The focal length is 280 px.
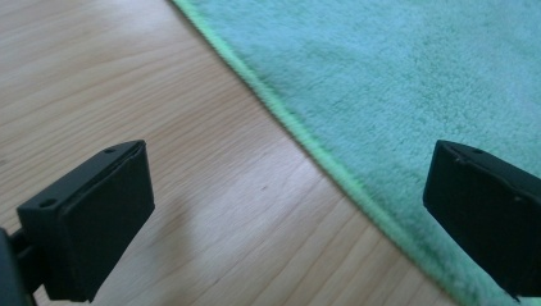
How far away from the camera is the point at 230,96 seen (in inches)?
5.43

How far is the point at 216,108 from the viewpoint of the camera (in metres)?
0.134

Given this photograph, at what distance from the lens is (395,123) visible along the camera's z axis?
0.135 m

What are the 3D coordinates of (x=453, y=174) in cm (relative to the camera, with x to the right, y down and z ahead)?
(5.2, 0.6, 7.8)

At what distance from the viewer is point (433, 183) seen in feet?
0.284

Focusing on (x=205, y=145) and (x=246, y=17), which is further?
(x=246, y=17)

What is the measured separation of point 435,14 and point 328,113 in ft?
0.352

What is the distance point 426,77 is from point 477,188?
0.098 metres

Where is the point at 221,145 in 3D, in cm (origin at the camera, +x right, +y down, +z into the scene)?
(-2.2, -0.3, 12.6)

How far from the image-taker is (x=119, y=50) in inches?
5.83

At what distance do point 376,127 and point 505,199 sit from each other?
74 mm

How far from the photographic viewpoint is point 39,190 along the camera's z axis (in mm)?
113

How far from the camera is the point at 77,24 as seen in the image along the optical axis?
15.6cm

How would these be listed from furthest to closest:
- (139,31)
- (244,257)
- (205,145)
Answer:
(139,31) → (205,145) → (244,257)

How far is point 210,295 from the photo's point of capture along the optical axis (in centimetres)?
9.9

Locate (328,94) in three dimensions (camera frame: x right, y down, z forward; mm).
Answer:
(30, -30, 141)

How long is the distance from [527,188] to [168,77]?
143 mm

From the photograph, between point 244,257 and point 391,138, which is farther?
point 391,138

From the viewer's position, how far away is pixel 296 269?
0.104 m

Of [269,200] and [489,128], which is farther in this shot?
[489,128]

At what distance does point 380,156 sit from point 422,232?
0.036m

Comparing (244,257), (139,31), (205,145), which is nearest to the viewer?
(244,257)

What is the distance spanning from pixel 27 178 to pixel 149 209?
7.2cm
